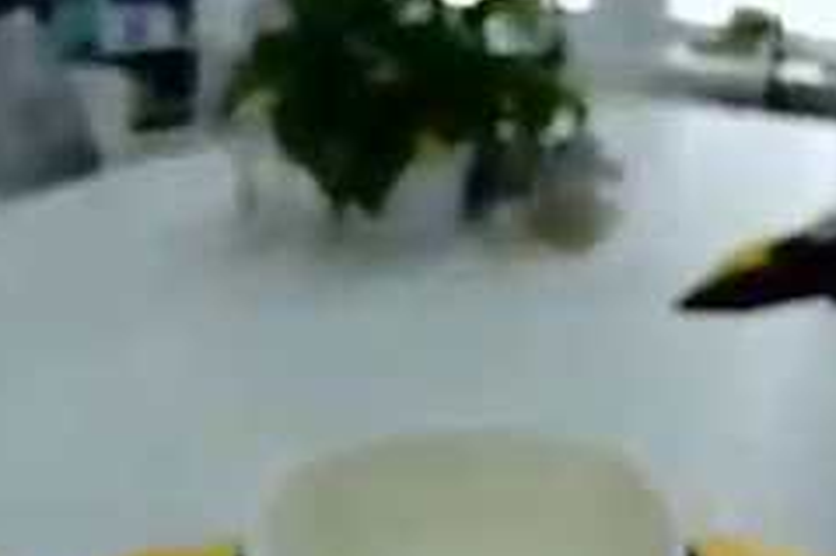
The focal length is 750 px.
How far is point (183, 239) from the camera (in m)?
0.838
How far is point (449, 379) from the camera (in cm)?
54.2
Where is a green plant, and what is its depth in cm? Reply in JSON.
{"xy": [376, 71], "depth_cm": 68.0}
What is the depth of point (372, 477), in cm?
11.7
